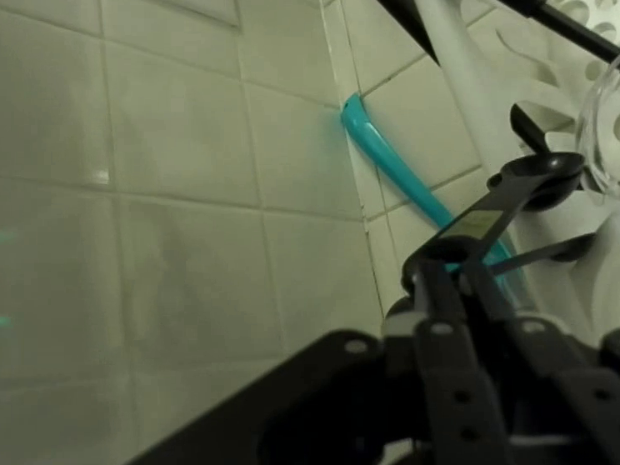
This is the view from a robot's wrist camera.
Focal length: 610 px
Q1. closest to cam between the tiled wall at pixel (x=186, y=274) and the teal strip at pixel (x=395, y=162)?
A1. tiled wall

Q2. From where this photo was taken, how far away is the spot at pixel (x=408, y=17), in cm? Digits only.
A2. 36.3

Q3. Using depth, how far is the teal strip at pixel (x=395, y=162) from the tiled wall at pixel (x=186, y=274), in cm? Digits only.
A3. 19.4

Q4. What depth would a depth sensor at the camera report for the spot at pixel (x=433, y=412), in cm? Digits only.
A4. 9.3

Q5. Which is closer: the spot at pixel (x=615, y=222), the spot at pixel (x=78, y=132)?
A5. spot at pixel (x=615, y=222)

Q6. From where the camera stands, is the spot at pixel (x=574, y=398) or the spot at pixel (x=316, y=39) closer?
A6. spot at pixel (x=574, y=398)

